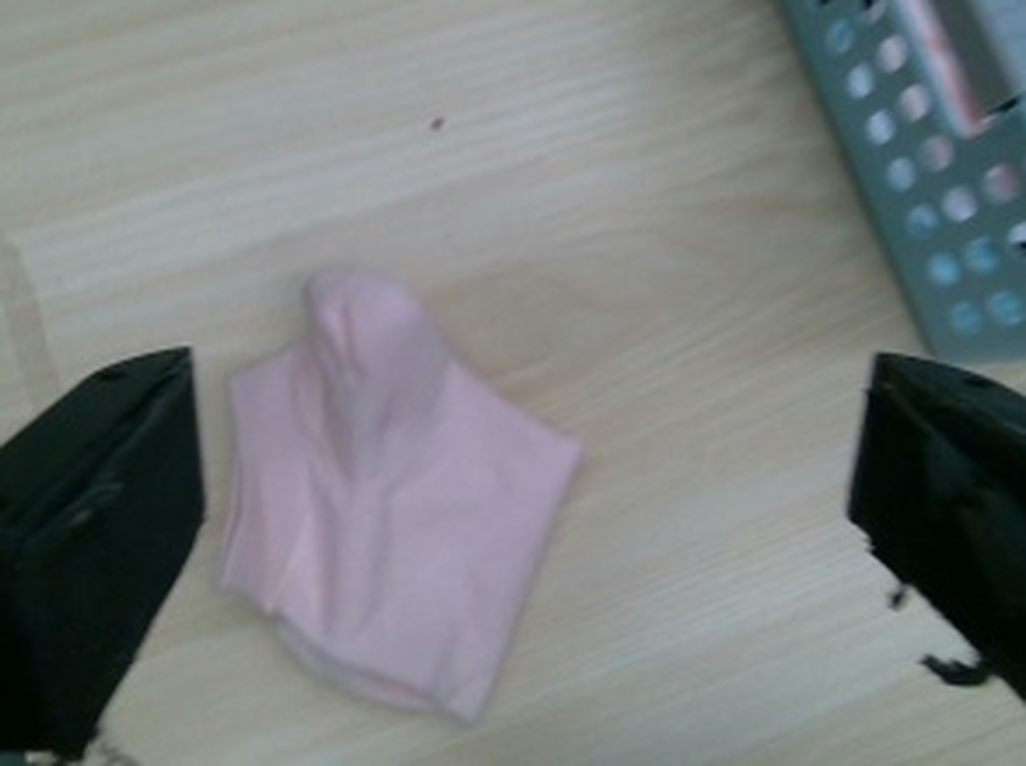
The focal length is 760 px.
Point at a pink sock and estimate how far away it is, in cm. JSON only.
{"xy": [393, 487], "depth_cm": 22.1}
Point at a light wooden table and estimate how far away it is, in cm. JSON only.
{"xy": [558, 152], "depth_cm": 23.8}
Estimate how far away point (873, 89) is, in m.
0.219
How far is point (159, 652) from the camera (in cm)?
21.0
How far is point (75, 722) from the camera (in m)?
0.065
